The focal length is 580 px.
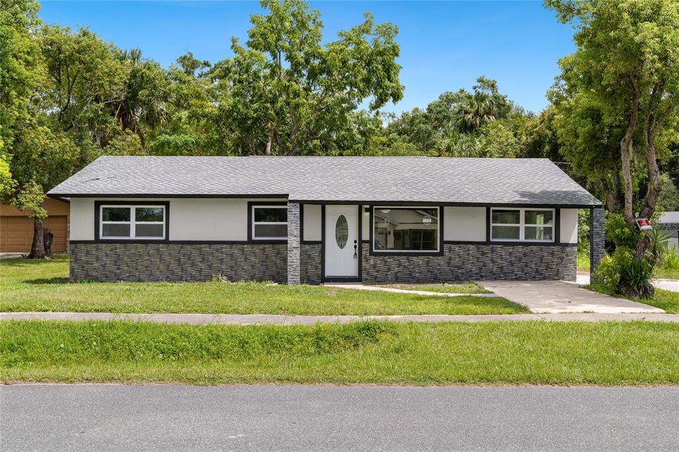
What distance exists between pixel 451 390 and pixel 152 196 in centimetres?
1258

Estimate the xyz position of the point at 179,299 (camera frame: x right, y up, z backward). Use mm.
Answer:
(-3389, -1565, -12180)

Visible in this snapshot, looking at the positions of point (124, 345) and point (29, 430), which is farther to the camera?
point (124, 345)

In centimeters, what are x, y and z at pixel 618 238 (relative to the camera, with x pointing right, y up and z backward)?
(670, -31, -1384)

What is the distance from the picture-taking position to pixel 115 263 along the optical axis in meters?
16.9

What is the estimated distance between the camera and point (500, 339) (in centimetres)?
856

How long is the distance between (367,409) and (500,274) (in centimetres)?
1234

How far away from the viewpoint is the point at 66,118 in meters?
29.8

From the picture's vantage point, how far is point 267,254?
17.2m

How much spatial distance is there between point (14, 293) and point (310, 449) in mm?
11086

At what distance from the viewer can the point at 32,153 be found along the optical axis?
83.2 feet

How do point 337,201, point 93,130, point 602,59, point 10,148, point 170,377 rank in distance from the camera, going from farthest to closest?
point 93,130 > point 10,148 > point 337,201 > point 602,59 > point 170,377

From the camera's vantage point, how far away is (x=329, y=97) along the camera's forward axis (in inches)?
1104

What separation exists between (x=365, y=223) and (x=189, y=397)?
11.4 meters

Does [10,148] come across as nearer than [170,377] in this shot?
No

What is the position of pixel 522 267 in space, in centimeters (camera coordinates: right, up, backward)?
(546, -124, -1720)

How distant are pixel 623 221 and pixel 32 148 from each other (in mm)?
23428

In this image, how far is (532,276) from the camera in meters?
17.2

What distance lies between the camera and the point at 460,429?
202 inches

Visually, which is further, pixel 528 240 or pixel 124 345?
pixel 528 240

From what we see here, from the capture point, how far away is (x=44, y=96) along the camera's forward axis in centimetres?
2889

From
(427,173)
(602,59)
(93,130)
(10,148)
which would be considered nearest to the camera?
(602,59)

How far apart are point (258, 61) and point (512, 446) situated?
25.6 metres
